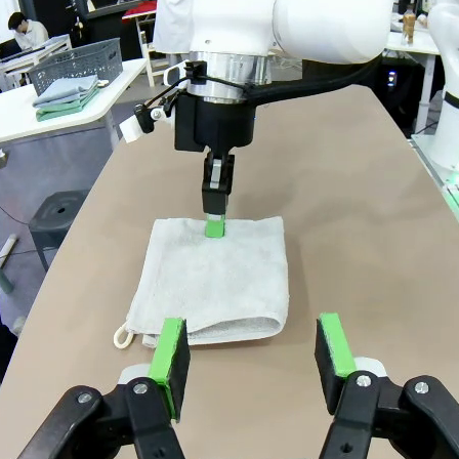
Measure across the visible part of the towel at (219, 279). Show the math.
Actual span ≈ 18.2 cm
Edges: (139, 283), (287, 277)
Apparent span = √((287 - 139)² + (283 - 277)²) = 148 px
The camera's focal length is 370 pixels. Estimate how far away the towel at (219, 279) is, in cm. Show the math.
Distance from the camera = focal length × actual span / apparent span = 370 × 18.2 / 148 = 45.5 cm
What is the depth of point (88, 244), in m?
0.514
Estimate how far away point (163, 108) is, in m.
0.387
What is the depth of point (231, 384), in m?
0.343
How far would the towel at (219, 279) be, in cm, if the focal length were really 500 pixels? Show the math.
Distance from the camera = focal length × actual span / apparent span = 500 × 18.2 / 148 = 61.5 cm
